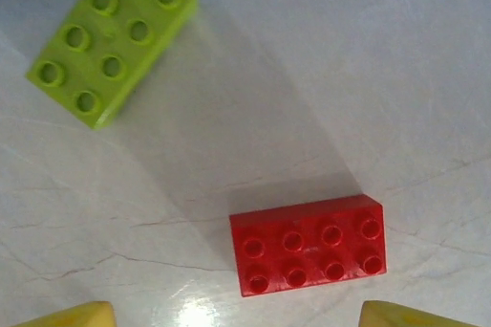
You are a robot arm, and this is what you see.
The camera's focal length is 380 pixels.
Operator: Loading items starting from the right side of the image, is the red lego near (327, 241) loaded before or after the lime green lego near (136, 6)?
Robot: before
Operator: Which way does the red lego near (327, 241) travel if it's shoved inward, toward the photo's middle, right or left?
Robot: left
